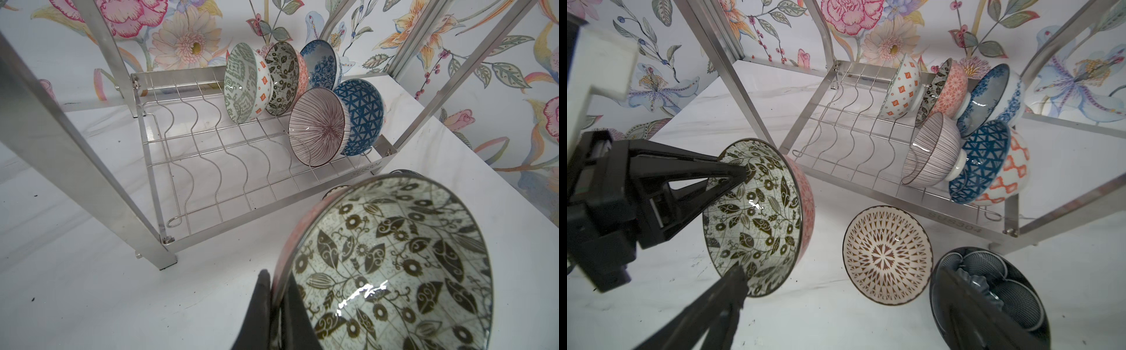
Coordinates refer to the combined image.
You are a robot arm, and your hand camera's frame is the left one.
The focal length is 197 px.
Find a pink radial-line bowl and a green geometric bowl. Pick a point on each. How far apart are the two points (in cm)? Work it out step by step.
Pink radial-line bowl: at (317, 128), depth ≈ 34.4 cm
Green geometric bowl: at (242, 85), depth ≈ 37.8 cm
Difference across the image ≈ 16.1 cm
Depth difference = 37.8 − 34.4 = 3.4 cm
Total distance = √(difference across the image² + depth difference²) = √(16.1² + 3.4²) = 16.5 cm
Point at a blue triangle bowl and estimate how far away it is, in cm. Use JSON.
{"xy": [359, 118], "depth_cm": 31.3}
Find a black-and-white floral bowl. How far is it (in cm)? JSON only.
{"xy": [393, 266], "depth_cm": 13.2}
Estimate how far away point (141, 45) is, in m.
0.36
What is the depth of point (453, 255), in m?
0.11
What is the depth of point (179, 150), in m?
0.34
